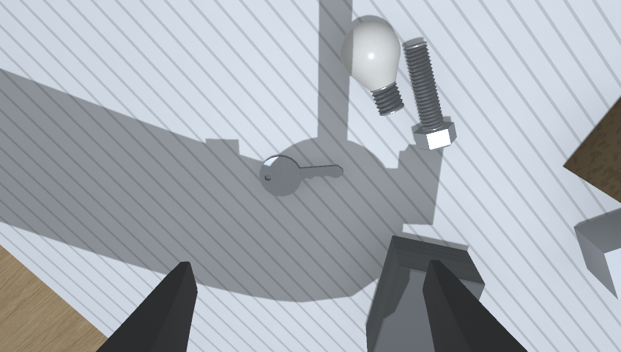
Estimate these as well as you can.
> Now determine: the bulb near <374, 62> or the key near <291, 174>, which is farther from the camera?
the key
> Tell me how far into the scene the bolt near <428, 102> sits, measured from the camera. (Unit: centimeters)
approximately 21.2 centimeters
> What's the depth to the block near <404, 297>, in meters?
approximately 0.224 meters
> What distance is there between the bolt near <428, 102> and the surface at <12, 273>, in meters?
approximately 1.319 meters
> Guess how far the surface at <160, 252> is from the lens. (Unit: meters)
approximately 0.272 meters
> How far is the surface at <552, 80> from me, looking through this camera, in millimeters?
approximately 216 millimeters
